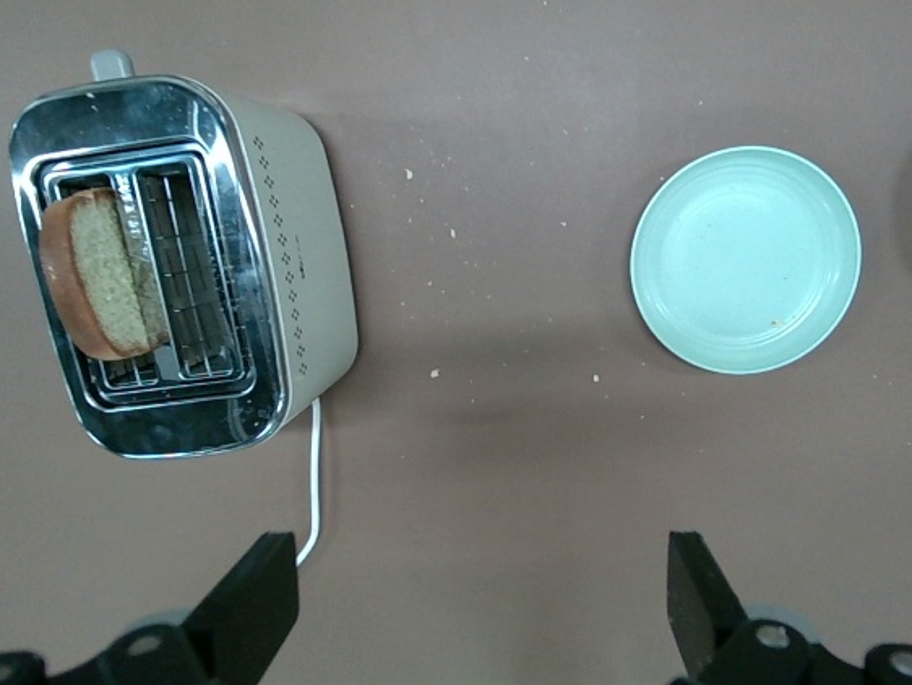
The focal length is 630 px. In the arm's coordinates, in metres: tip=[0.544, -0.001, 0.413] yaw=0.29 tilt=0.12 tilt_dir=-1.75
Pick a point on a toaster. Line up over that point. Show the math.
Toaster: pixel (218, 177)
Where the gripper would land: (539, 284)
Gap right in the image ~ -0.193 m
Gap up in the image ~ 0.099 m
Image right, in the arm's axes = (cos(yaw), sin(yaw)) = (cos(0.29), sin(0.29)) = (0.958, 0.286)
Image up, in the arm's axes = (-sin(yaw), cos(yaw)) = (-0.286, 0.958)
Move = gap right * image right + gap up * image up = -0.193 * (0.958, 0.286) + 0.099 * (-0.286, 0.958) = (-0.213, 0.040) m
New position = tip + move = (0.544, -0.001) + (-0.213, 0.040) = (0.331, 0.039) m
Length of the move = sqrt((-0.213)**2 + 0.040**2) = 0.217 m
Lined up already (within 0.02 m)? 0.217 >= 0.02, so no
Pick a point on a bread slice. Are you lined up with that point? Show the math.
Bread slice: pixel (106, 301)
Where the gripper would land: (539, 284)
Gap right in the image ~ -0.251 m
Gap up in the image ~ 0.028 m (as if seen from straight overhead; perspective puts the point's pixel below the landing spot)
Image right, in the arm's axes = (cos(yaw), sin(yaw)) = (cos(0.29), sin(0.29)) = (0.958, 0.286)
Image up, in the arm's axes = (-sin(yaw), cos(yaw)) = (-0.286, 0.958)
Move = gap right * image right + gap up * image up = -0.251 * (0.958, 0.286) + 0.028 * (-0.286, 0.958) = (-0.248, -0.045) m
New position = tip + move = (0.544, -0.001) + (-0.248, -0.045) = (0.296, -0.046) m
Length of the move = sqrt((-0.248)**2 + (-0.045)**2) = 0.252 m
Lined up (within 0.02 m)? 0.252 >= 0.02, so no
